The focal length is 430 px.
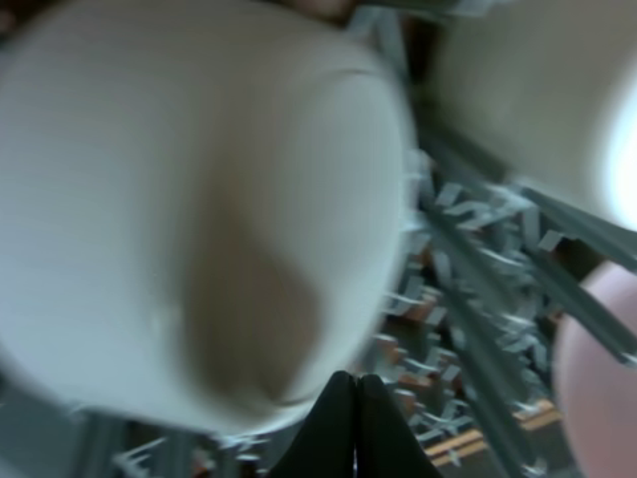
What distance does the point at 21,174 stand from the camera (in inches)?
3.73

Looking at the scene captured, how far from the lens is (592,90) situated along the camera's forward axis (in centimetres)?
8.5

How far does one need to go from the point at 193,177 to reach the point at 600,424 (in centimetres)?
20.0

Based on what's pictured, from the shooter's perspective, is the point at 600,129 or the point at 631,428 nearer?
the point at 600,129

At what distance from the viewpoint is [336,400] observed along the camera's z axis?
0.254 feet

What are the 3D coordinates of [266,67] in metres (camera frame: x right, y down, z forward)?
(-0.012, -0.040, 0.102)

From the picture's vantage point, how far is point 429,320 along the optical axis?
0.244m

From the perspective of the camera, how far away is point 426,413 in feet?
0.890

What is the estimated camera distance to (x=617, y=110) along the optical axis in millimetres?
81

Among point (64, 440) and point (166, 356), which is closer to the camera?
point (166, 356)

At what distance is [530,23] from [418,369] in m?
0.199

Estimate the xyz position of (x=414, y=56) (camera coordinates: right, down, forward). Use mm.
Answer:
(37, -69, 160)

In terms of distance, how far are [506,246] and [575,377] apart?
0.071 metres

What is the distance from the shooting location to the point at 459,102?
134 millimetres

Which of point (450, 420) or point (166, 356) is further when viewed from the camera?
point (450, 420)

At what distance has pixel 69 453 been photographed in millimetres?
230
